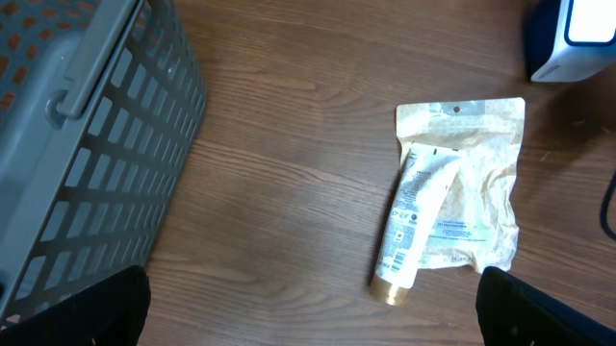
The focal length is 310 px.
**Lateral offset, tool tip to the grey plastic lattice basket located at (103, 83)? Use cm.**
13 cm left, more or less.

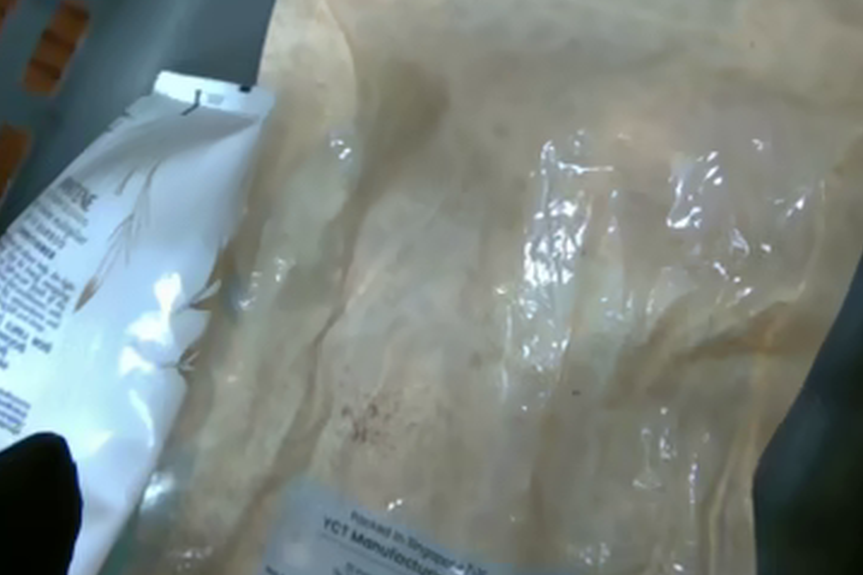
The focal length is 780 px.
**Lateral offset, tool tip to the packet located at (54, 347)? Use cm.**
9 cm left, more or less.

